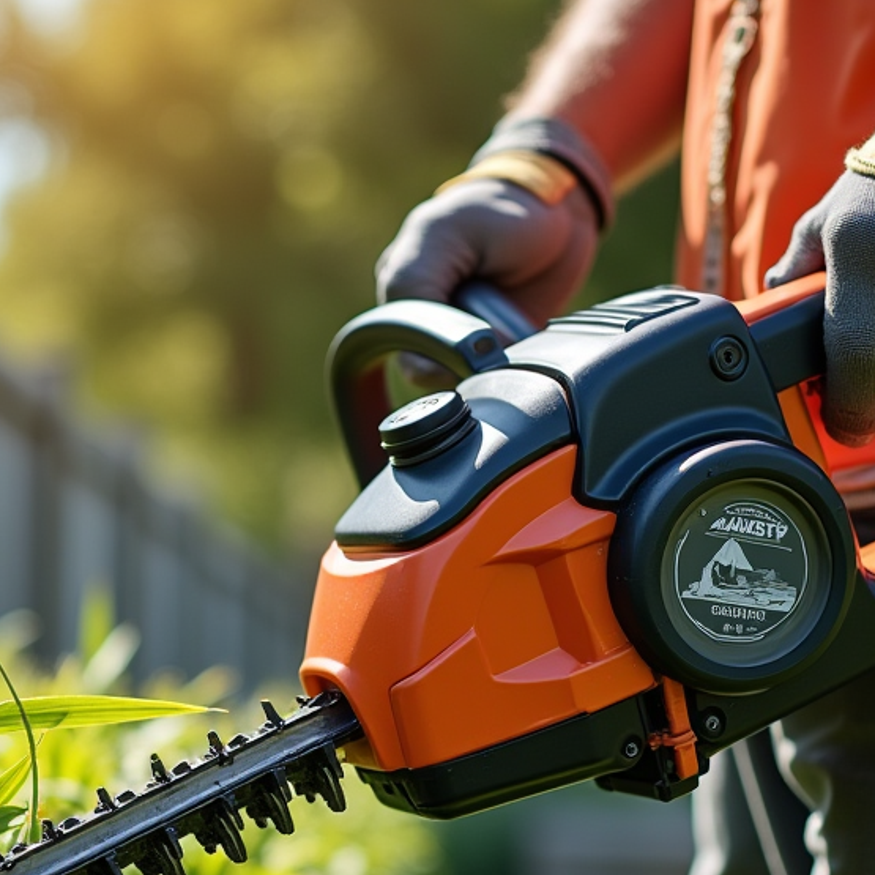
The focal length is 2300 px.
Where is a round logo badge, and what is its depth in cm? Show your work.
Pixel: (740, 565)
Edge pixels: (729, 644), (752, 484)
Size in the image = sqrt((752 - 729)^2 + (644 - 484)^2) = 162 px
True size: about 7.4 cm
Distance from the camera = focal length * true size / size in the image = 2300 * 7.4 / 162 = 105.1 cm
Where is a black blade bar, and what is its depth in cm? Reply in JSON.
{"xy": [144, 817], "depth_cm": 98.4}
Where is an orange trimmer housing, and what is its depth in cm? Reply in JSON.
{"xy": [658, 538], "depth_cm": 103.4}
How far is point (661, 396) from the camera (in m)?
1.065
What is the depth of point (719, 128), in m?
1.247
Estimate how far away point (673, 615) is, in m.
1.041
